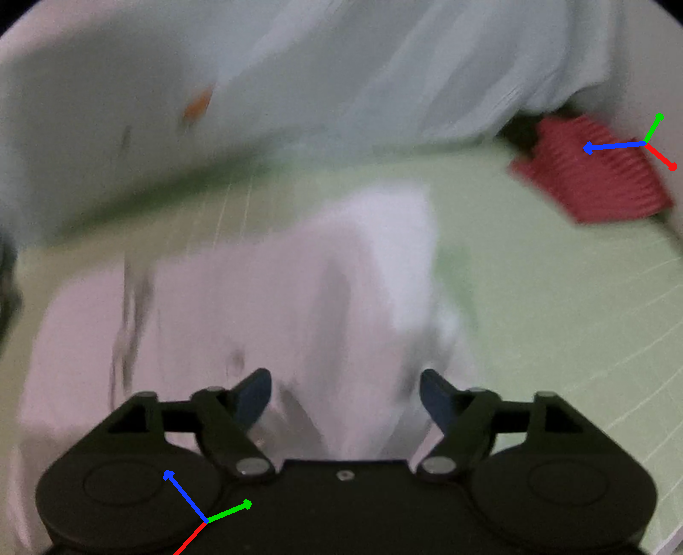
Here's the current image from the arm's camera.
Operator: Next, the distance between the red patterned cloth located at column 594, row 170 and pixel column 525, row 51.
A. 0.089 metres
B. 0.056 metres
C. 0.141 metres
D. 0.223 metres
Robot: D. 0.223 metres
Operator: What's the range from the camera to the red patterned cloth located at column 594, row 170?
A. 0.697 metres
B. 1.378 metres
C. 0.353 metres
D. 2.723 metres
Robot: C. 0.353 metres
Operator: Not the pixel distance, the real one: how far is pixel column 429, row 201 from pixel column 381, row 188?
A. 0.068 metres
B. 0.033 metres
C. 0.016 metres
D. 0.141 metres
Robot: A. 0.068 metres
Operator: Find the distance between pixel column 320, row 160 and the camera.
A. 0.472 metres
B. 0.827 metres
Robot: A. 0.472 metres
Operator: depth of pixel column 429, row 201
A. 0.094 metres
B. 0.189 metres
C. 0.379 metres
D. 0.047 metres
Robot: C. 0.379 metres
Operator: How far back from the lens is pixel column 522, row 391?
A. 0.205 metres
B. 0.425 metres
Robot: A. 0.205 metres
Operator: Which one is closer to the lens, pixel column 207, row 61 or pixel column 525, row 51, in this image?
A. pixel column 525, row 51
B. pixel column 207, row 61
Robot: B. pixel column 207, row 61
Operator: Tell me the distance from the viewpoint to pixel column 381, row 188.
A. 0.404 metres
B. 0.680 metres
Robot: A. 0.404 metres
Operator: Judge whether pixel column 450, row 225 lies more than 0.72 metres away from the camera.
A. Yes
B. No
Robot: B. No
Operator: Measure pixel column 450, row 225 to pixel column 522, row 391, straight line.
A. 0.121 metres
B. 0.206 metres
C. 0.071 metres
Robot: B. 0.206 metres
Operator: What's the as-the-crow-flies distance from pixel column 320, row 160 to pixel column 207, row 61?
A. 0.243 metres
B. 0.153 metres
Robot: A. 0.243 metres
